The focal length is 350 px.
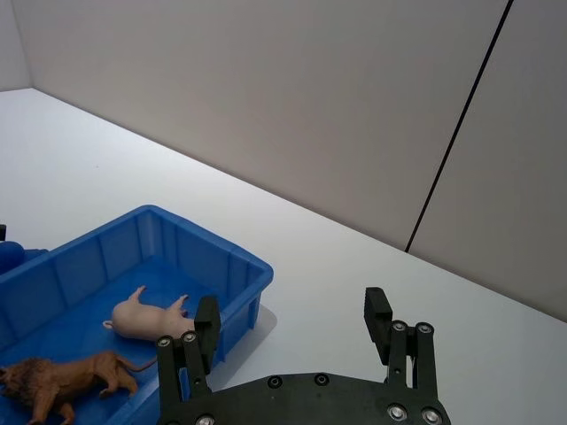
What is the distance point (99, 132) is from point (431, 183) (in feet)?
2.080

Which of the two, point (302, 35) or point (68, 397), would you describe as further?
point (302, 35)

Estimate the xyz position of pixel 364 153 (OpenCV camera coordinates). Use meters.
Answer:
(0.116, -0.083, 0.488)

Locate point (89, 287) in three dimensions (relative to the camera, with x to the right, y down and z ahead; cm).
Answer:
(-20.0, 7.8, 36.1)

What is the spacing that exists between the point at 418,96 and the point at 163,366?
407mm

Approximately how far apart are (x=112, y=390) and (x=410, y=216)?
406 mm

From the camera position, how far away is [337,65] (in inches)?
17.98

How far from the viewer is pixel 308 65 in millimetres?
479

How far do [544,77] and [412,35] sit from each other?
141 mm

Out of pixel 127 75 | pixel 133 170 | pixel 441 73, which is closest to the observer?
pixel 441 73

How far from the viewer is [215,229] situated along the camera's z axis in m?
0.500

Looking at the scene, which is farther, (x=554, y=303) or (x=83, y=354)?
(x=554, y=303)

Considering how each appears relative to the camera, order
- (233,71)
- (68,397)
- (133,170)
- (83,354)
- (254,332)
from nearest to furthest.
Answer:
(68,397), (83,354), (254,332), (233,71), (133,170)

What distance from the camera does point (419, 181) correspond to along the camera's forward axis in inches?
18.19

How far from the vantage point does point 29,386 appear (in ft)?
0.837

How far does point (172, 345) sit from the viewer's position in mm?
143

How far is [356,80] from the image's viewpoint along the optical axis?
17.77 inches

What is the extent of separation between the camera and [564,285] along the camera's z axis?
0.416 meters

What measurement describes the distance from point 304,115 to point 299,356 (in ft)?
1.092

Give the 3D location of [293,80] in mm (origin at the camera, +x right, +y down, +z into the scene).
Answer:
(17, -191, 500)

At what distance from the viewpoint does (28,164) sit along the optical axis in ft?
1.900

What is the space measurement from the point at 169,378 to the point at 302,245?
37.0cm

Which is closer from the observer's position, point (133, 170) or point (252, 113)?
point (252, 113)
